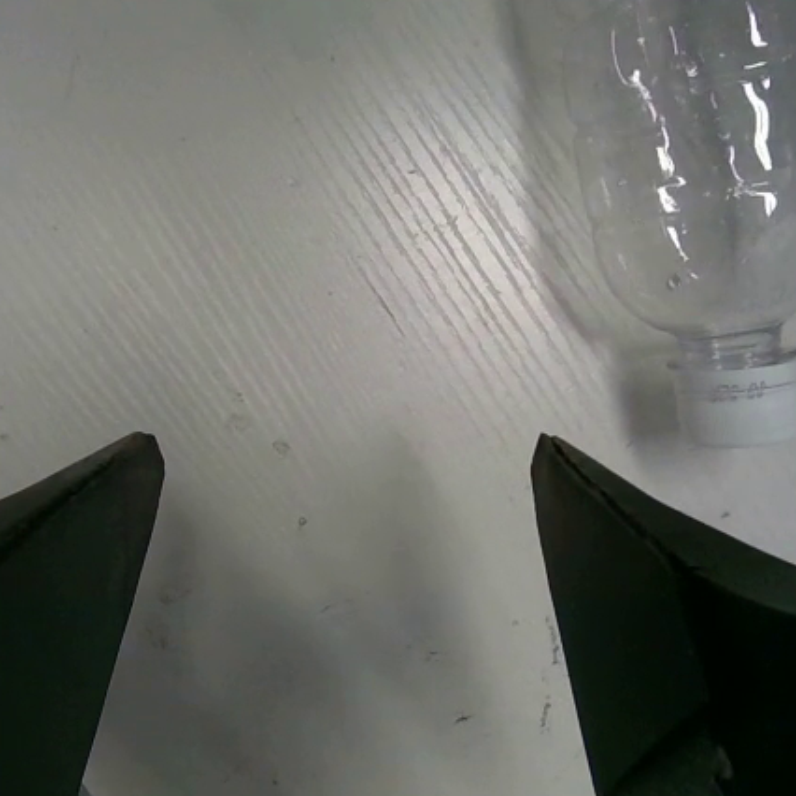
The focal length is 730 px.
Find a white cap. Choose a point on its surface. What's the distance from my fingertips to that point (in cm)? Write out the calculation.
Where the fingertips would meet: at (345, 453), depth ≈ 14.9 cm
White cap: at (731, 408), depth ≈ 18.5 cm
Forward = object depth - fingertip depth = 18.5 - 14.9 = 3.6 cm
Right of the fingertips ≈ 9.6 cm
Down from the fingertips ≈ -0.7 cm
Total distance = √(forward² + right² + down²) = √(3.6² + 9.6² + (-0.7)²) = 10.3 cm
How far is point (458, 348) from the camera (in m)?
0.220
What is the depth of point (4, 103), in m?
0.210
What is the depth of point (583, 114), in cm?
20.9
